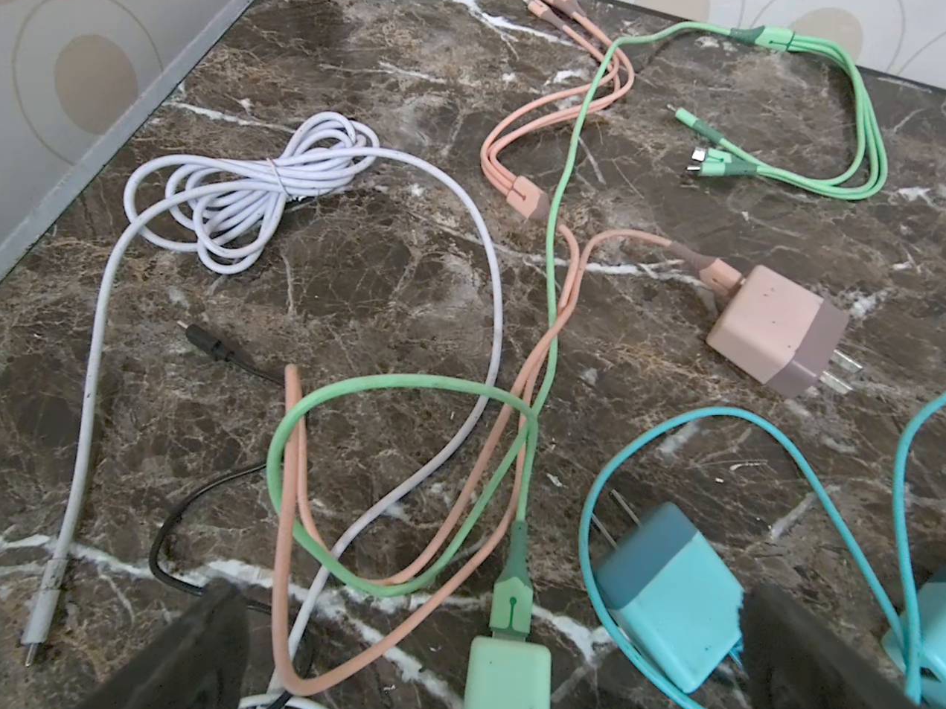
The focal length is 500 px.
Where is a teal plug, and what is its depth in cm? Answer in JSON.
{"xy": [666, 597], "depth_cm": 17.7}
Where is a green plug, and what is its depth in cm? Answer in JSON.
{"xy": [505, 690], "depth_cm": 15.3}
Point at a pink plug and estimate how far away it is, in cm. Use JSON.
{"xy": [775, 330], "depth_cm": 22.3}
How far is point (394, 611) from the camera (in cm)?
19.6
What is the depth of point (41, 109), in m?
0.306
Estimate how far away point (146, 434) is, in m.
0.222
